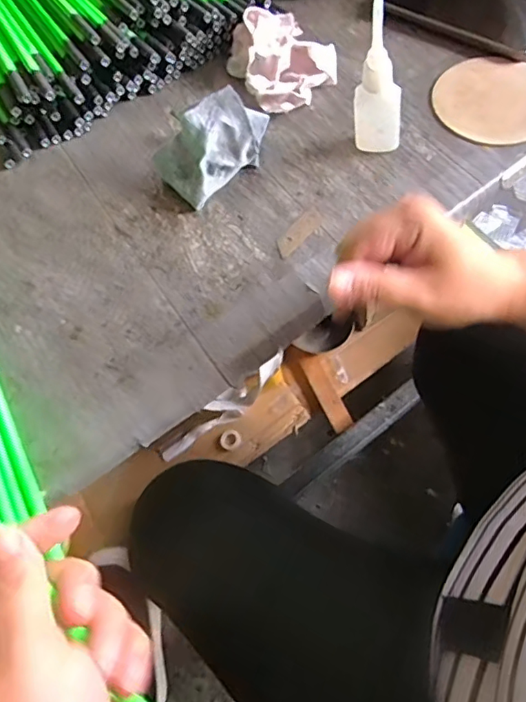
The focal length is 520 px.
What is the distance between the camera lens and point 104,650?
0.221m

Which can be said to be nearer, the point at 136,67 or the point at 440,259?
the point at 440,259

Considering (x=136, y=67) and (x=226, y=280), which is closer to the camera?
(x=226, y=280)

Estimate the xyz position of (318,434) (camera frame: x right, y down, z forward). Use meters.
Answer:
(0.124, 0.166, 1.097)

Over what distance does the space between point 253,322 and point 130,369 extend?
8.7 cm

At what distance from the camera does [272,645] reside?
1.582ft

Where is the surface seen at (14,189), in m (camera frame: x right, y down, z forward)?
(-0.202, -0.139, 0.452)

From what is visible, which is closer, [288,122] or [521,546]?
[521,546]

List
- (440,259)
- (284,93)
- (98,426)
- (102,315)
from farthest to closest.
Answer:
1. (284,93)
2. (102,315)
3. (98,426)
4. (440,259)

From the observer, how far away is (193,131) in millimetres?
384

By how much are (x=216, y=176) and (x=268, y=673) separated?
411mm

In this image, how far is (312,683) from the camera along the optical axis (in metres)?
0.474

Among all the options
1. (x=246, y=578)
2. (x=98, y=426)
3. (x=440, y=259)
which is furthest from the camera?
(x=246, y=578)

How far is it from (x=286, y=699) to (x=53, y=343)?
343mm

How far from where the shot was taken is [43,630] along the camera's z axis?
200mm

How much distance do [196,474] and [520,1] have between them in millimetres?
556

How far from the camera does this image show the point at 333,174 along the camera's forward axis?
0.400 meters

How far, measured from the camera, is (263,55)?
17.17 inches

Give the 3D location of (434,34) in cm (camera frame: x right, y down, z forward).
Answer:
(15.9, -29.4, 43.0)

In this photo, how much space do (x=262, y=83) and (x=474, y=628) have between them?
1.467 feet

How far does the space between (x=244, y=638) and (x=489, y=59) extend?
54.5 cm

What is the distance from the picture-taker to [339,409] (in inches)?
38.32

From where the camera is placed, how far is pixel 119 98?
457mm
